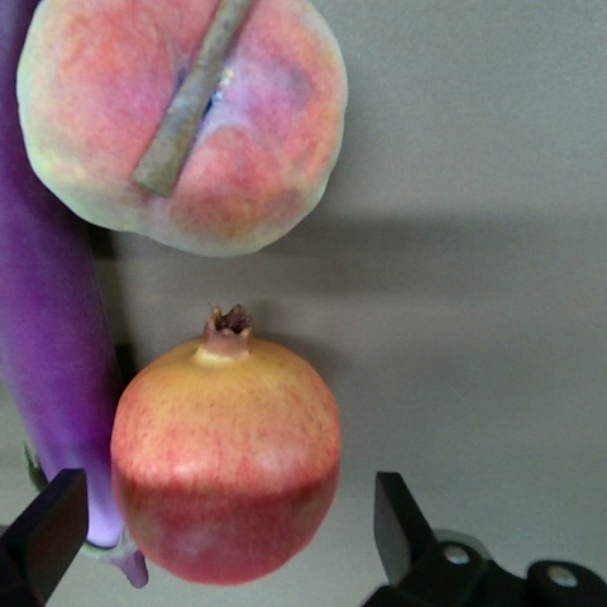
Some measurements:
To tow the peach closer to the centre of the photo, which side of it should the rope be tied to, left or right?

Right.

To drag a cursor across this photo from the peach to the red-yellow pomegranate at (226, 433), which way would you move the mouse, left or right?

Right.

